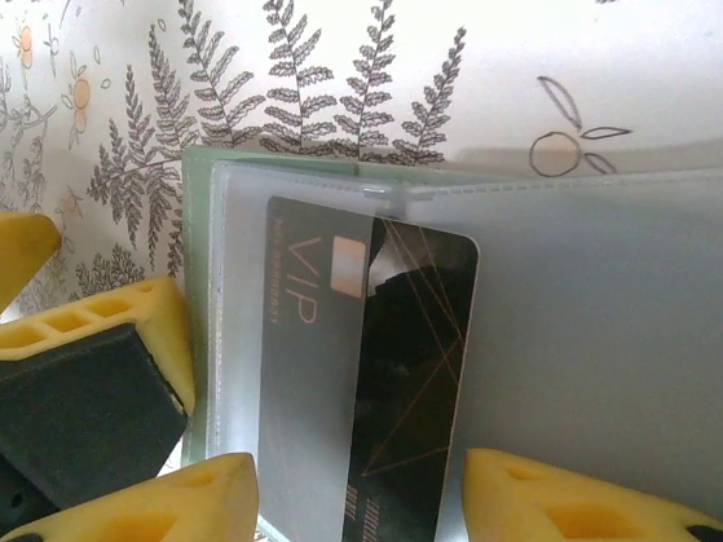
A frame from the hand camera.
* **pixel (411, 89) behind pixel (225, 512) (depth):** 0.031 meters
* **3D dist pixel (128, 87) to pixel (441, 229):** 0.135 meters
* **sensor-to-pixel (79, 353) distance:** 0.108 meters
